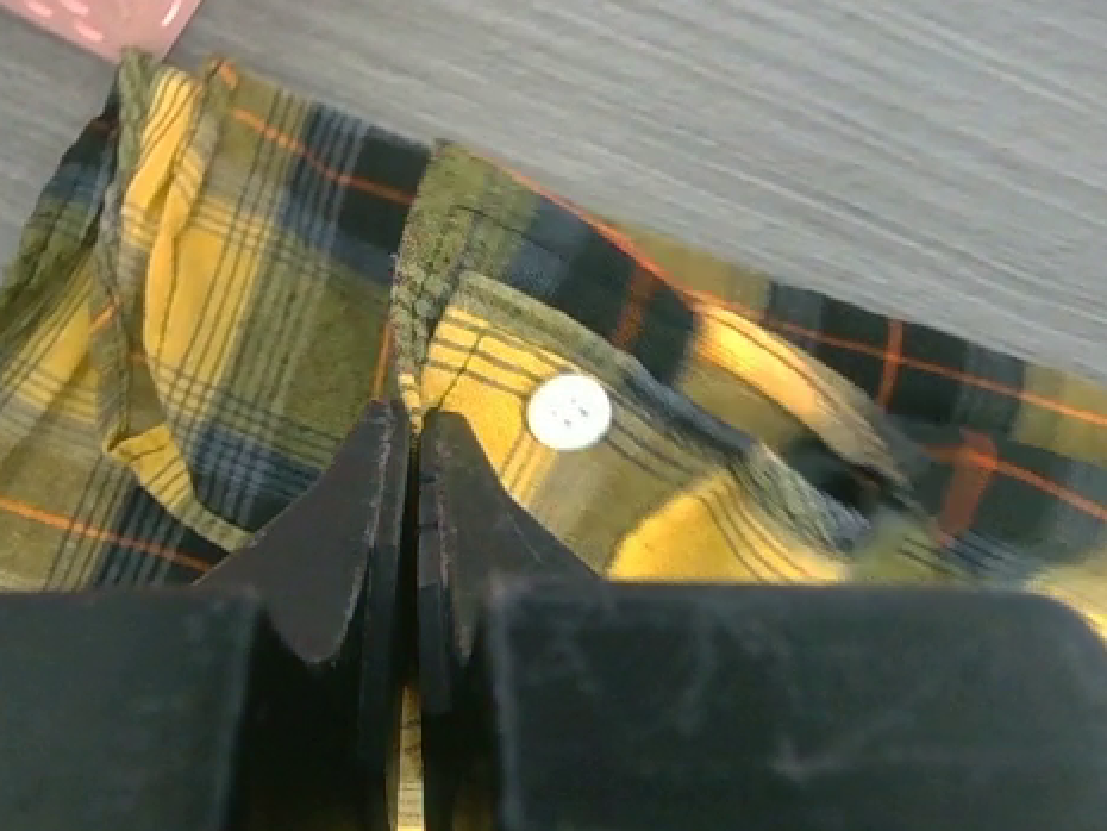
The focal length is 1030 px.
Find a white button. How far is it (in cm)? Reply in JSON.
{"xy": [570, 410], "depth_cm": 24.1}
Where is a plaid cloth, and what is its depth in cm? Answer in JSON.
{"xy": [282, 263], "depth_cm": 24.6}
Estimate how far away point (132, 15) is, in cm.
24.5
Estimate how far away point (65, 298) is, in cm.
24.8
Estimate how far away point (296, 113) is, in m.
0.266
